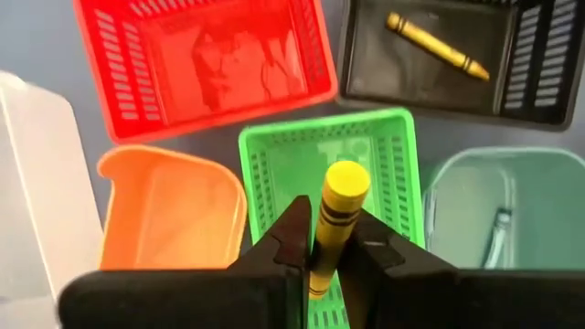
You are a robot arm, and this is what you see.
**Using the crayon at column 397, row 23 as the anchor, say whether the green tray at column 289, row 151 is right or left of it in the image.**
Left.

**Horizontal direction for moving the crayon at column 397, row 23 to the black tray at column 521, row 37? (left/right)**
Right.

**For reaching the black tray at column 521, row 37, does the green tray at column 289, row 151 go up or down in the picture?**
Up.

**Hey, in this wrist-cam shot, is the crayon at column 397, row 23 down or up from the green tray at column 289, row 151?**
Up.

